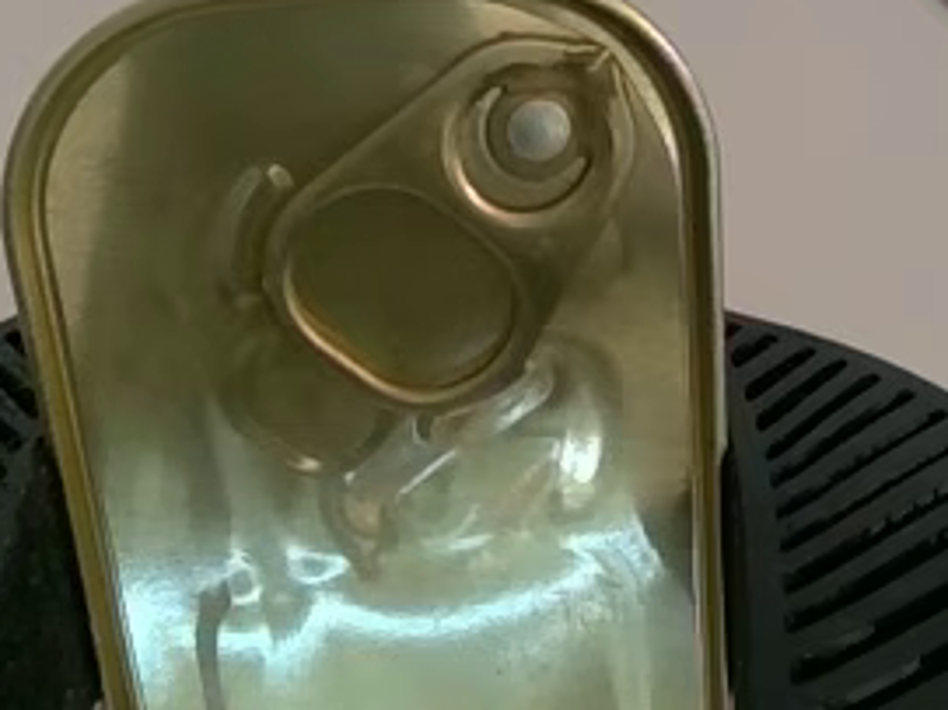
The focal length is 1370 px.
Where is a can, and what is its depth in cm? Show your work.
Location: (365, 236)
Endpoints: (76, 529), (720, 461)
Size in pixels = √((720 - 76)² + (529 - 461)²) = 648 px
Actual size ≈ 5.1 cm
Distance from the camera = focal length · actual size / size in pixels = 1370 · 5.1 / 648 = 10.8 cm
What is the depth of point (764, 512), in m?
0.103
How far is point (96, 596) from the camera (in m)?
0.108
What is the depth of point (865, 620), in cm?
9.1
